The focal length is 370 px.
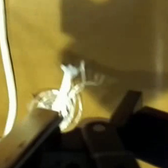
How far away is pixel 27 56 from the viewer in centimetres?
30.5

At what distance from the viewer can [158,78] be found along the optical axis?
301 millimetres

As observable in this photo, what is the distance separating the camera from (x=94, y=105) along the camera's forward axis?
31.6 centimetres

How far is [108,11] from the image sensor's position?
11.20 inches

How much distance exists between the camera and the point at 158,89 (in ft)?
0.999

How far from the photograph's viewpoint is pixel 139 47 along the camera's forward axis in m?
0.292

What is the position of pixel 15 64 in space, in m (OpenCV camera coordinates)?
(-0.058, -0.017, 0.309)

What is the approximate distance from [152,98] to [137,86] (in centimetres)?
1.7

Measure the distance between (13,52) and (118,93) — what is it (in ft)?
0.313

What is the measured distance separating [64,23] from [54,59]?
1.29 inches

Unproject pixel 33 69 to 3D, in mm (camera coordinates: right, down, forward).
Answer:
(-43, -12, 310)

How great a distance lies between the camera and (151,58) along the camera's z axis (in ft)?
0.967

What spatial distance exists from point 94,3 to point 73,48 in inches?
1.60

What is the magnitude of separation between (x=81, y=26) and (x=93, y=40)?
0.049ft

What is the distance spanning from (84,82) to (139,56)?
0.051m

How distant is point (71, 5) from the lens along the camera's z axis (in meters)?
0.286

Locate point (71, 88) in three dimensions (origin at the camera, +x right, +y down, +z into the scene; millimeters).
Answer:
(-10, 4, 312)

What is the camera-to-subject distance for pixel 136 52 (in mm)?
294
